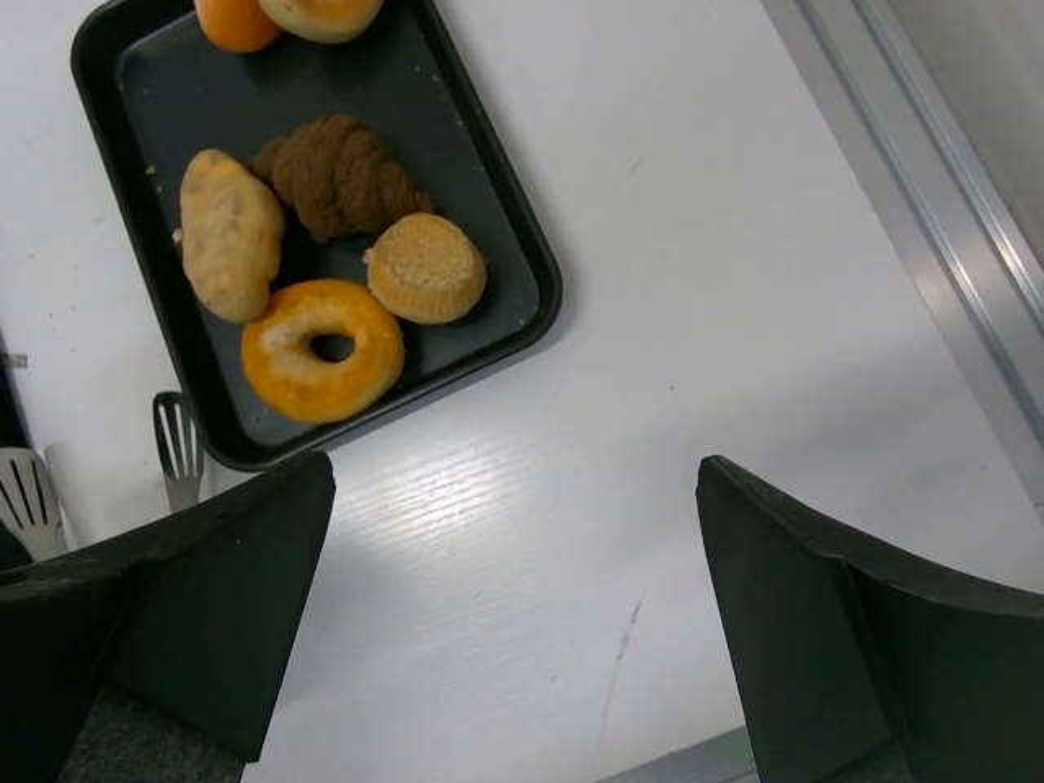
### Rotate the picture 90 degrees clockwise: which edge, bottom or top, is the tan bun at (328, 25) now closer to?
Top.

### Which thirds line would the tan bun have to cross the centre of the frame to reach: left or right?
Right.

